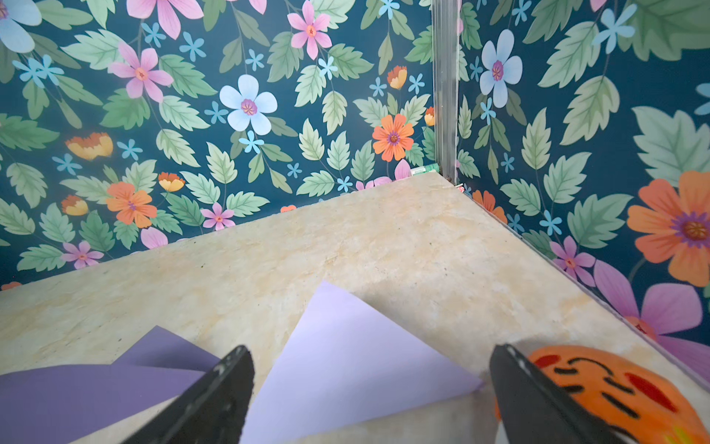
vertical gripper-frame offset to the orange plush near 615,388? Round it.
down by 4 cm
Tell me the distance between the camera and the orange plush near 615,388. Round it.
about 12 cm
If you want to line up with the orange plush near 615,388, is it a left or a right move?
right
